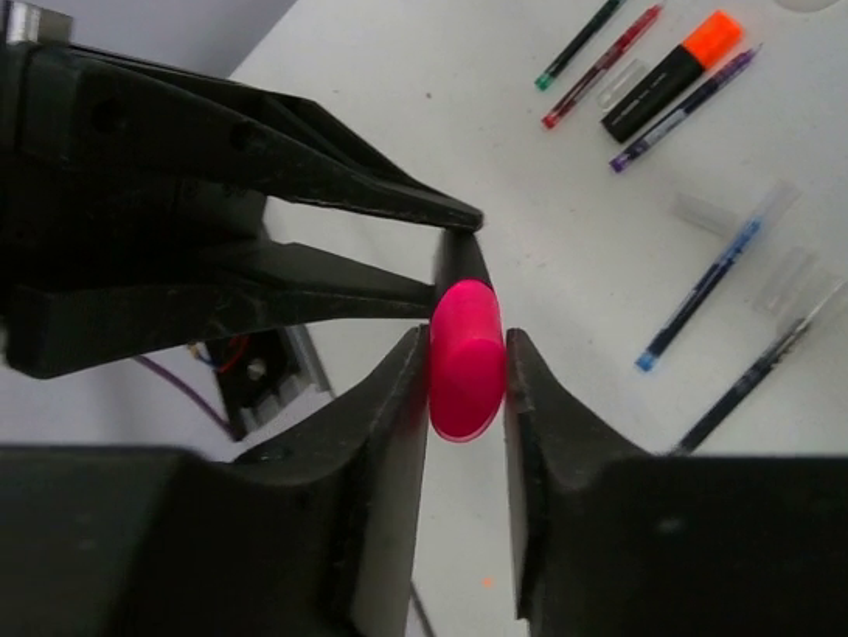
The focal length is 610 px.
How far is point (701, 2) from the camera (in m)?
0.422
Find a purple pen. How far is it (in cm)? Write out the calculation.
Position in the image: (649, 139)
Edges: (614, 168), (755, 48)
Size in the image = sqrt((755 - 614)^2 + (168 - 48)^2) = 185 px
Real size: about 11.6 cm
Depth = focal length * real size / size in the image = 610 * 11.6 / 185 = 38.2 cm
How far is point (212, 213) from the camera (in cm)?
19.1
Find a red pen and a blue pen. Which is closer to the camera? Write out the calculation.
Red pen: at (649, 16), depth: about 43.3 cm
Blue pen: at (781, 194), depth: about 36.4 cm
Comparison: 36.4 < 43.3
Closer: blue pen
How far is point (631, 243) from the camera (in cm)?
40.4
